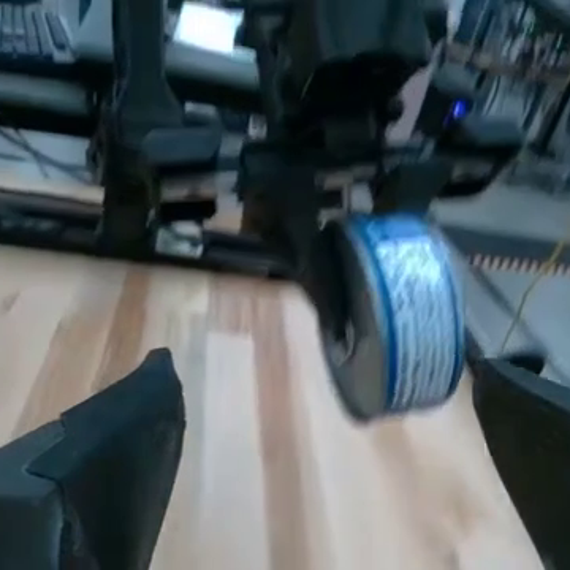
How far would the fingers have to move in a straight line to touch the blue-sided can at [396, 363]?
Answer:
About 7.3 cm straight-line.
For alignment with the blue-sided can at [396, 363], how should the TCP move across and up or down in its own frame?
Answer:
Shift 2.6 cm right and 3.1 cm down.
